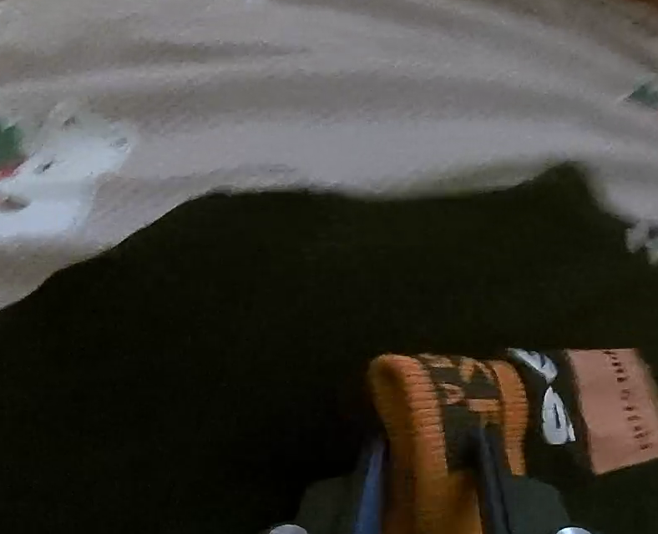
**Estimate the camera's range to the spot at pixel (19, 437).**
About 119 millimetres

**the depth at the spot at pixel (280, 25)?**
About 280 millimetres

**What's the straight distance from the spot at pixel (433, 76) over to the spot at pixel (285, 0)?**
About 121 millimetres

**What's the 3D distance the spot at pixel (425, 301) to the spot at pixel (260, 450)?**
About 74 millimetres

**Depth estimate for the spot at pixel (285, 0), please.**
About 308 millimetres

